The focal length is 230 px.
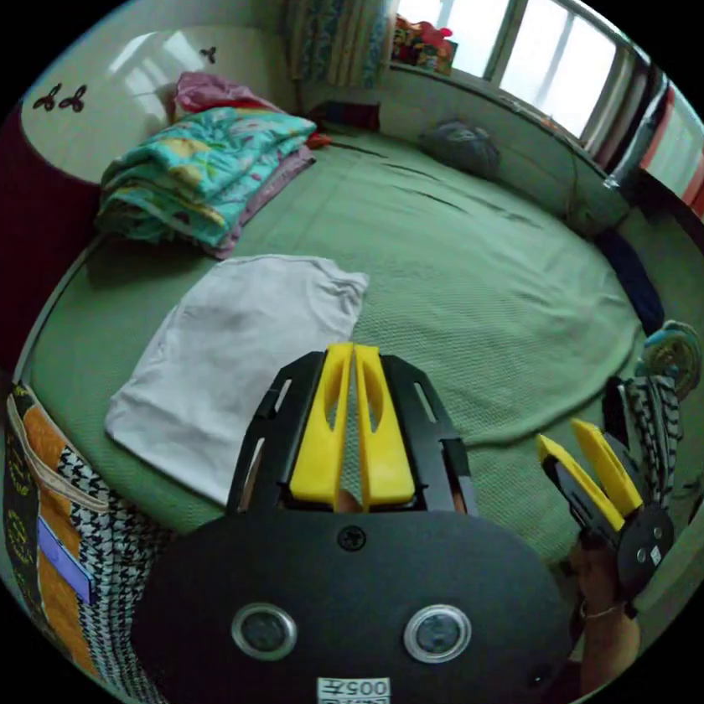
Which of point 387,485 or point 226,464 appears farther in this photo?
point 226,464

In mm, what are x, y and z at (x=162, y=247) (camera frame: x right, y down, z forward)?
(-397, -221, 370)

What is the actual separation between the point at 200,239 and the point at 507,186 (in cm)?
139.2

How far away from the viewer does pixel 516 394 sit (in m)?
0.324

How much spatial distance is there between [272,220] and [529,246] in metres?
0.756

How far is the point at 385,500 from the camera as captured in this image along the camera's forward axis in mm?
60

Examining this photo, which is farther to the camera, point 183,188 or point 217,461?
point 183,188

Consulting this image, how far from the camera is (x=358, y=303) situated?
1.146ft

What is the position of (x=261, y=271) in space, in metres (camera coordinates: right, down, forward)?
(-0.154, -0.137, 0.372)

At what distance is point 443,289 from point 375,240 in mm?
171

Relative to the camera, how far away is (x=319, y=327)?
0.331 metres

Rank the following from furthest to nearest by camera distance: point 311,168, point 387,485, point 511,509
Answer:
point 311,168 → point 511,509 → point 387,485

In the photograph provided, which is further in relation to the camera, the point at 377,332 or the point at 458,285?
the point at 458,285

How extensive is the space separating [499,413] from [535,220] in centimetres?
98.7

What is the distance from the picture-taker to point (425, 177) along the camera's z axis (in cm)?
68.5

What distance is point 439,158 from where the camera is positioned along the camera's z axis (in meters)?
0.835

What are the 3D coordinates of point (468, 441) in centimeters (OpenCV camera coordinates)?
(16.0, 12.1, 28.4)

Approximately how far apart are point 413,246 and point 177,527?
2.047 ft

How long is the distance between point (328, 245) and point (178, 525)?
1.675ft

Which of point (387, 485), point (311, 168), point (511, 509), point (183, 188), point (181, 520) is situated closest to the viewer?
point (387, 485)

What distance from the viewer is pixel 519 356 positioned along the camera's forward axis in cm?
35.7

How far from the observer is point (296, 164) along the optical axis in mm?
535

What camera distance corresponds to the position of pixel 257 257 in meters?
0.389
